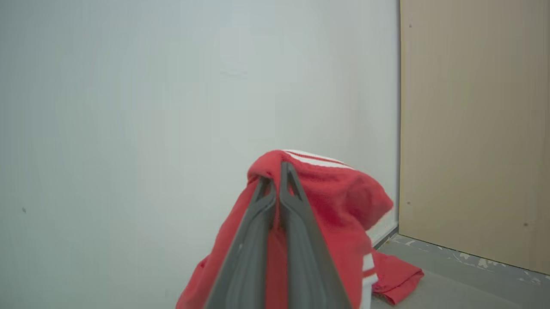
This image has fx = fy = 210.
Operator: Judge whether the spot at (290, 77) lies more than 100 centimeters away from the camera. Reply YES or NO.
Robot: NO
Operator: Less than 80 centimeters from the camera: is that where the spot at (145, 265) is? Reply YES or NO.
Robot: YES
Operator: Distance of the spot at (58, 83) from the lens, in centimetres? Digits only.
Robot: 35
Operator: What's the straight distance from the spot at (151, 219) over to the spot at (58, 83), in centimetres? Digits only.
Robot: 31
